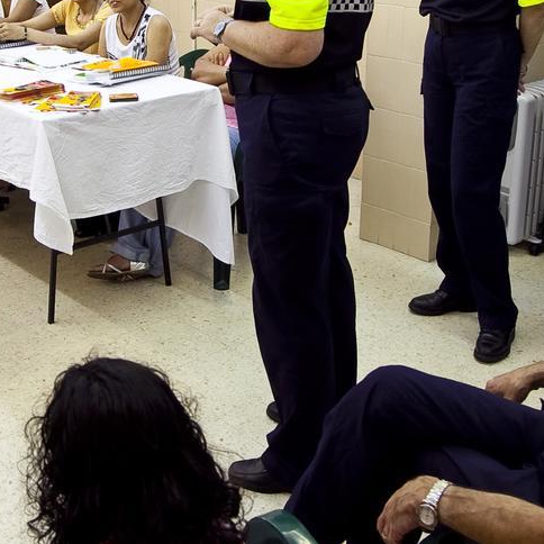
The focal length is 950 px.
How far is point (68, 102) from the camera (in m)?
3.213
